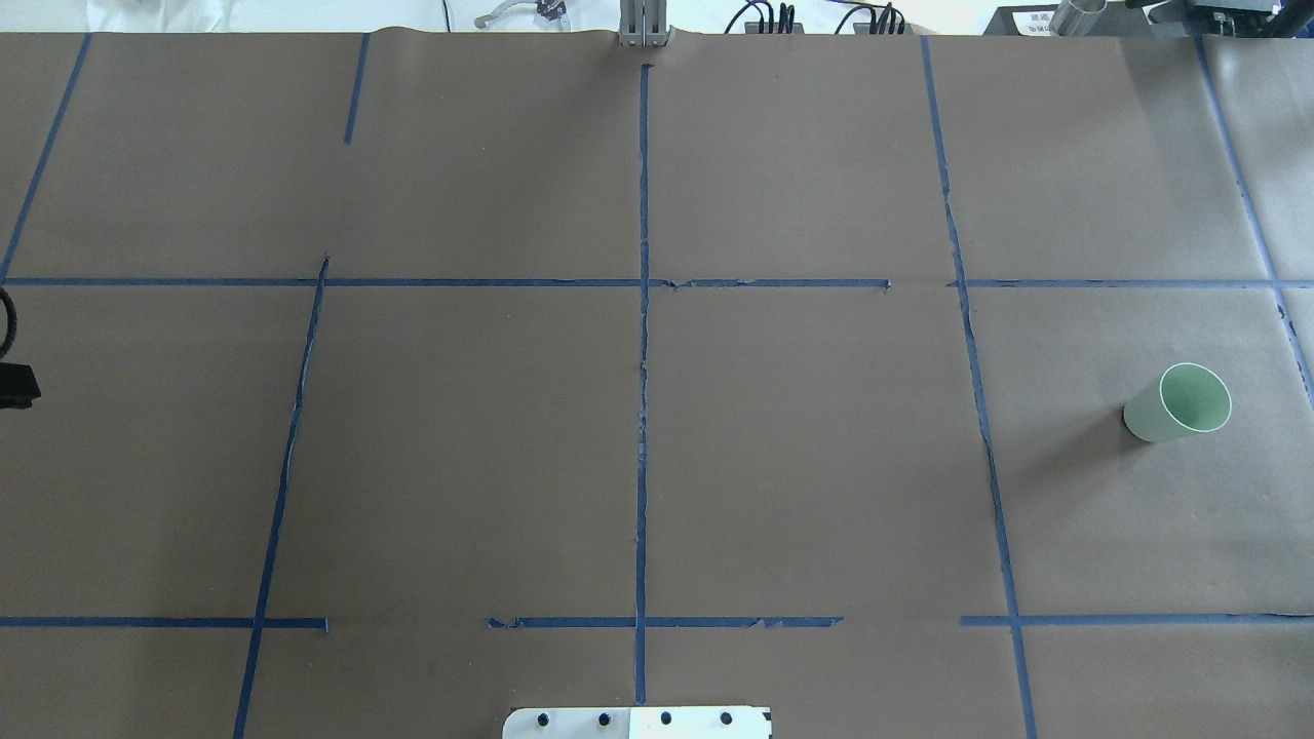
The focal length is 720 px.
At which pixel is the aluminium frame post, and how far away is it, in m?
(643, 22), 0.991 m
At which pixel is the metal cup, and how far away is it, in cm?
(1068, 18), 107.6 cm
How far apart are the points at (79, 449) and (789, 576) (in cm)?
81.4
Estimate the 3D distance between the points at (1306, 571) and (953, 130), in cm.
65.8
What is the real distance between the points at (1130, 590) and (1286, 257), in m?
0.505
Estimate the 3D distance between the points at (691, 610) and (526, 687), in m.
0.186
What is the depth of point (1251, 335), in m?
0.884
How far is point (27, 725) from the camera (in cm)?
71.0
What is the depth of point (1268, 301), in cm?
89.5
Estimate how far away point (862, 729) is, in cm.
72.1
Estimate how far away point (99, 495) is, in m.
0.796
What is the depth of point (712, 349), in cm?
86.8
